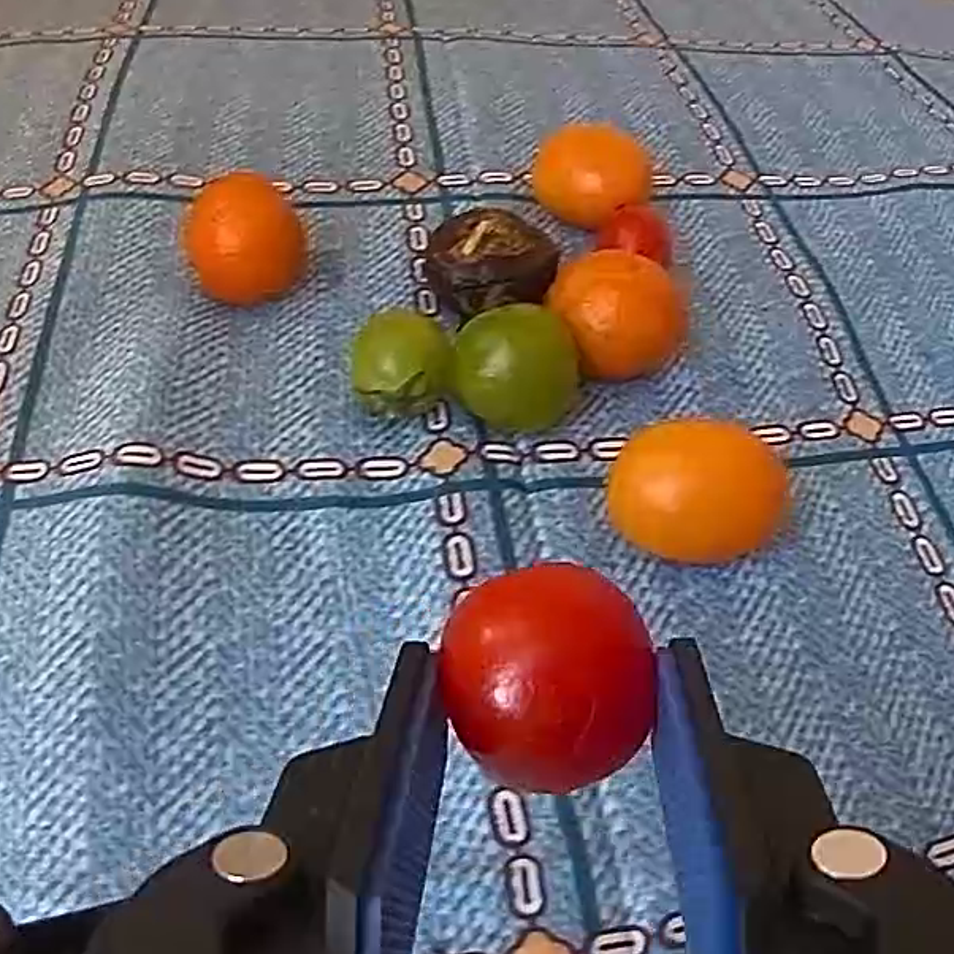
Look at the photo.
[request] Would the small red tomato @ (544, 652) take up less of the picture if it were relocated to the dark wrinkled fruit @ (492, 259)'s position?
[reply] yes
[request] Which of the small red tomato @ (544, 652) or the dark wrinkled fruit @ (492, 259) could a straight wire from the camera reach using the shorter length?
[reply] the small red tomato
[request] When a scanner sweeps this picture from top to bottom, does it reach the small red tomato @ (544, 652) earlier than the dark wrinkled fruit @ (492, 259)?
[reply] no
